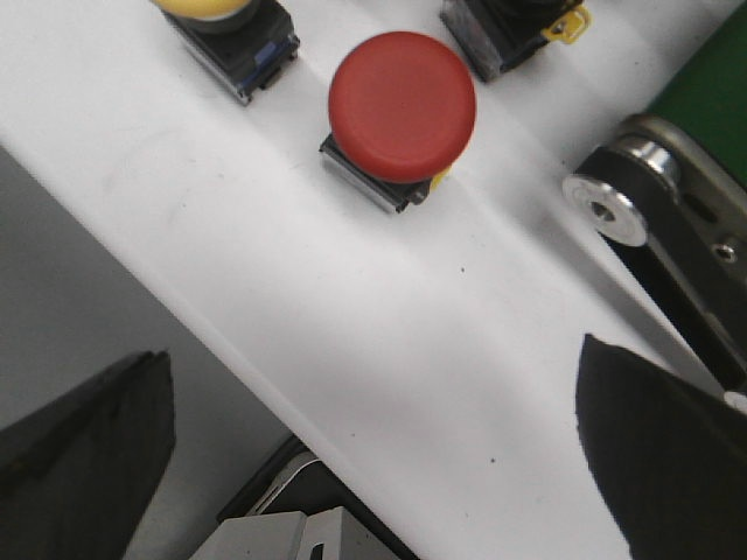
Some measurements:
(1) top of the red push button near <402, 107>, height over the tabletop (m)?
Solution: 0.074 m
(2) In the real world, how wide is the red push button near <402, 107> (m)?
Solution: 0.038 m
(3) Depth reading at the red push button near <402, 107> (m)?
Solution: 0.145 m
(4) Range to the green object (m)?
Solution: 0.157 m
